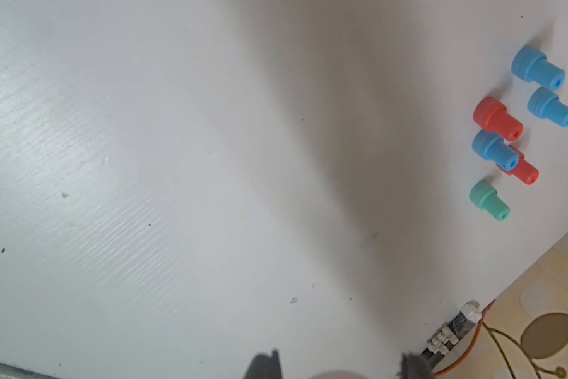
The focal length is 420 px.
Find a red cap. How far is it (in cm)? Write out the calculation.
Pixel: (490, 114)
Endpoints: (479, 103), (515, 139)
Size in pixels = √((515 − 479)² + (139 − 103)²) = 51 px
Real size ≈ 4.2 cm
Distance = focal length × real size ÷ size in pixels = 420 × 4.2 ÷ 51 = 34.6 cm
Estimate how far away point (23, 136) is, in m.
0.19
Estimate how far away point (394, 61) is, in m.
0.29
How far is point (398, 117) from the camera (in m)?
0.33
